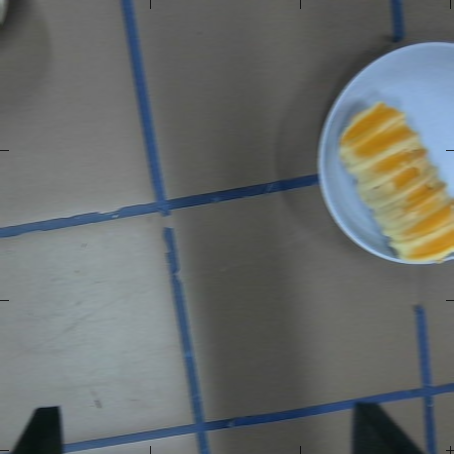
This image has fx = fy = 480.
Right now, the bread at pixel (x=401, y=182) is 13.4 in from the gripper tips.
